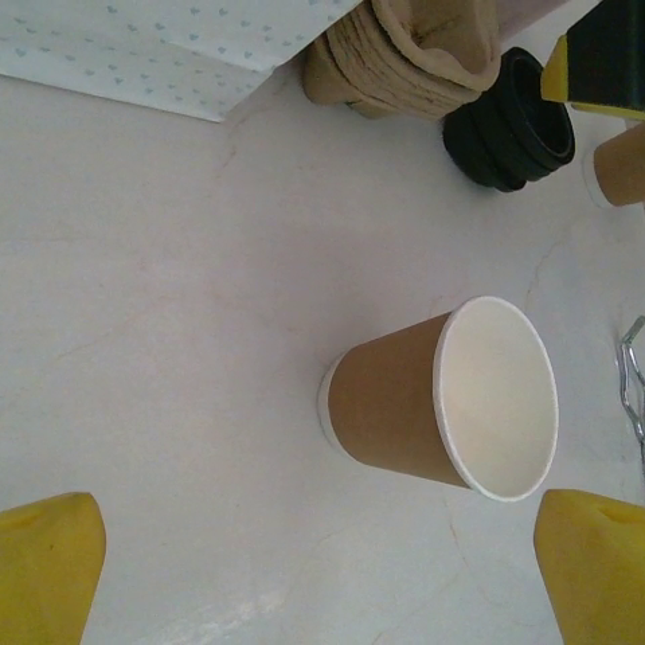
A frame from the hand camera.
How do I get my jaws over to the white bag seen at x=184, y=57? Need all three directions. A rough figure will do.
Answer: 2 in to the left / 3 in up / 7 in forward
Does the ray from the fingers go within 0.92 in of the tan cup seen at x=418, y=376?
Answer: No
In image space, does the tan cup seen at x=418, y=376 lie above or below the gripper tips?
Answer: Above
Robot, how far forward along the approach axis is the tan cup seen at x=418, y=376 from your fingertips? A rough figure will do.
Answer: 4 in
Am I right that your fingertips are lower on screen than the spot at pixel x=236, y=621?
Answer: No
